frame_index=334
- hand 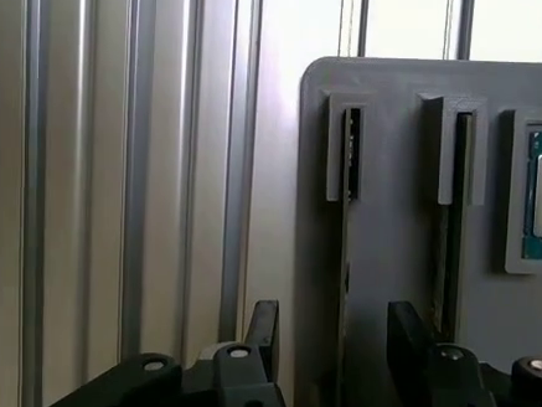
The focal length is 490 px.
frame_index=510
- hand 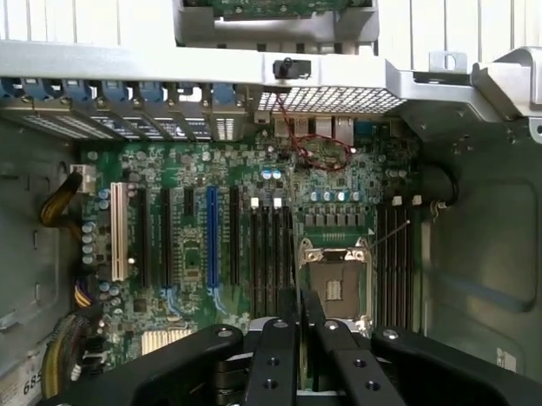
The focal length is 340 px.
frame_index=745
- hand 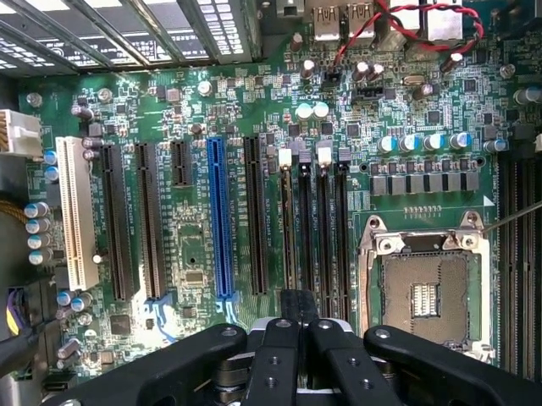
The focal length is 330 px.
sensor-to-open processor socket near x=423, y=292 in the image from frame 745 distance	196mm
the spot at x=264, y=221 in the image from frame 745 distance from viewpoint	194mm
